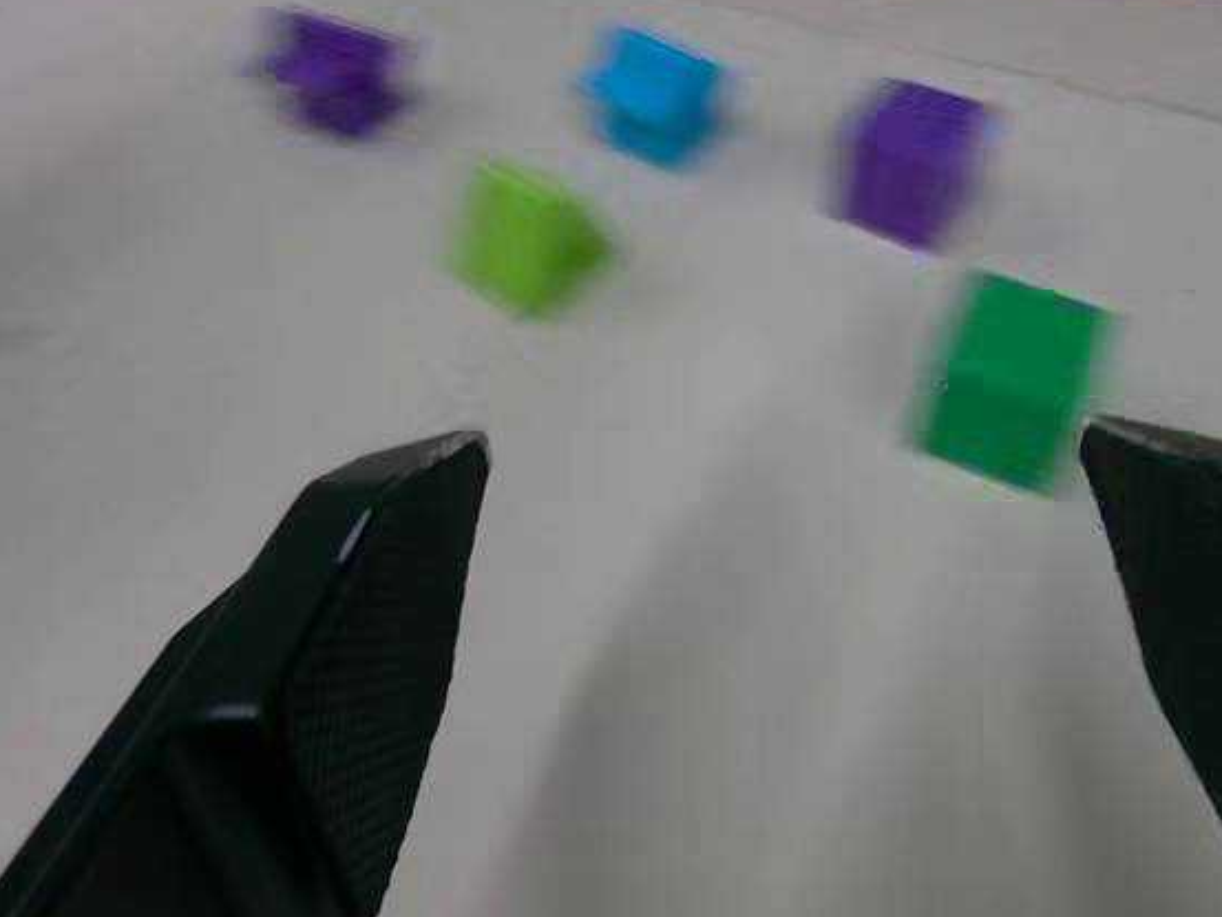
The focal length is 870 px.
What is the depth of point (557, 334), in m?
0.21
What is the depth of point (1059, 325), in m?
0.17
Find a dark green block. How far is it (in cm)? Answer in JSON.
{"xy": [1010, 376], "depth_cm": 16.4}
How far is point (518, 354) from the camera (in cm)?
20.7
